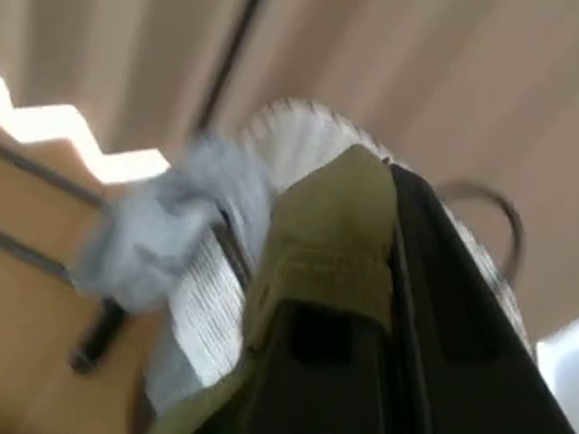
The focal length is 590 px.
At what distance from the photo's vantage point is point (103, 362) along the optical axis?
863mm

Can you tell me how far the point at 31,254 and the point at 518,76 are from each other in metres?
0.782

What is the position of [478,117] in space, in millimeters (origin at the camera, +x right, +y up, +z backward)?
(307, 160, -934)

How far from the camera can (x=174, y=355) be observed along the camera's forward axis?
61.1cm

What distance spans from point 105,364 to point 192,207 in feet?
1.484

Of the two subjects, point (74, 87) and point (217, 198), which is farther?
point (74, 87)

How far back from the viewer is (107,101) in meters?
1.080

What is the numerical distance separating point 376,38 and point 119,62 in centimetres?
44.2

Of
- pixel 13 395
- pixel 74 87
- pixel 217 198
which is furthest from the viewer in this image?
pixel 74 87

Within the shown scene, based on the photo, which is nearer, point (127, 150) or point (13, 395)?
point (13, 395)

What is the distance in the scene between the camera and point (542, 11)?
0.786 m

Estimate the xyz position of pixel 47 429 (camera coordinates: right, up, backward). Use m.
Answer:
(-0.312, -0.277, -0.789)

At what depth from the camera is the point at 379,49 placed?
0.868 m

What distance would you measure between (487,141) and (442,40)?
21.4 centimetres

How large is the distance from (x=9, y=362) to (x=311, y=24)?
2.067 feet

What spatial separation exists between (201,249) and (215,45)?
0.509 meters

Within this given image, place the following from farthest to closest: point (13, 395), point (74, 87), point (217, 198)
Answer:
point (74, 87) → point (13, 395) → point (217, 198)

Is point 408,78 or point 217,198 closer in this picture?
point 217,198

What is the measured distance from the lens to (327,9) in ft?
2.743

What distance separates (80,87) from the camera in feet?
3.481

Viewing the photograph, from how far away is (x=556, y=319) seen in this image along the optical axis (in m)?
1.120

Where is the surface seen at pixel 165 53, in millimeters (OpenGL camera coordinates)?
(-200, 266, -968)

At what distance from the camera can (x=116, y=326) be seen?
34.14 inches
